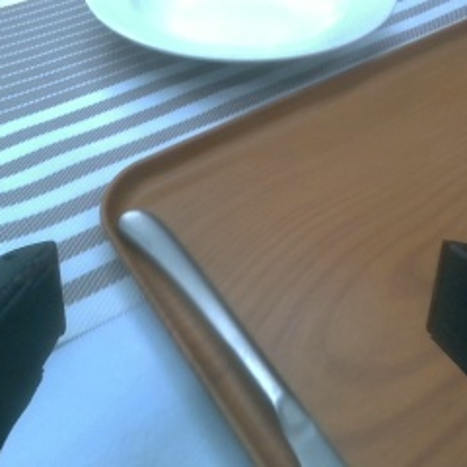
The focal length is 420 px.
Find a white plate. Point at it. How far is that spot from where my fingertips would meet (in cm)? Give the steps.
Where the fingertips would meet: pixel (238, 261), depth ≈ 11.4 cm
White plate: pixel (215, 30), depth ≈ 30.3 cm
Ahead = object depth - fingertip depth = 30.3 - 11.4 = 18.9 cm
Right of the fingertips ≈ -0.1 cm
Down from the fingertips ≈ -15.4 cm
Distance = √(ahead² + right² + down²) = √(18.9² + (-0.1)² + (-15.4)²) = 24.4 cm
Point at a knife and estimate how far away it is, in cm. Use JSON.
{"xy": [143, 230], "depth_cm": 19.2}
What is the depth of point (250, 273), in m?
0.18
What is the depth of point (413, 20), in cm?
31.8
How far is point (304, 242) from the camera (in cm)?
19.3
